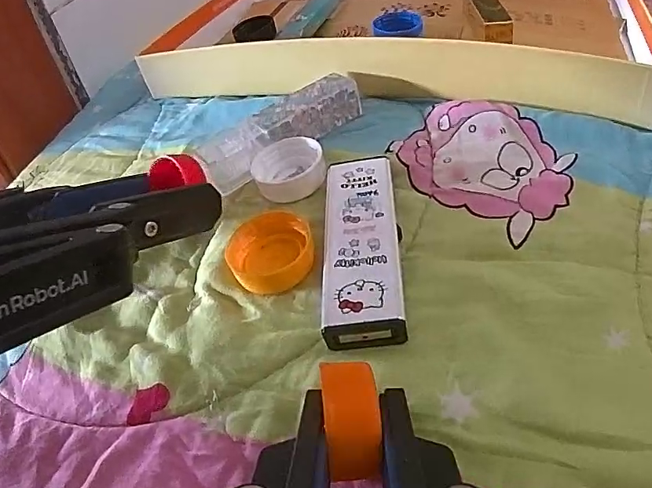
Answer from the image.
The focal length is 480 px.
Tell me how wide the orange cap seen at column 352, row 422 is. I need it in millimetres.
12 mm
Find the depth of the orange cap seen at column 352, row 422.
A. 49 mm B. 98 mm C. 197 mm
B. 98 mm
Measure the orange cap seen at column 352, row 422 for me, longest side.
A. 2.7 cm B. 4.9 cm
A. 2.7 cm
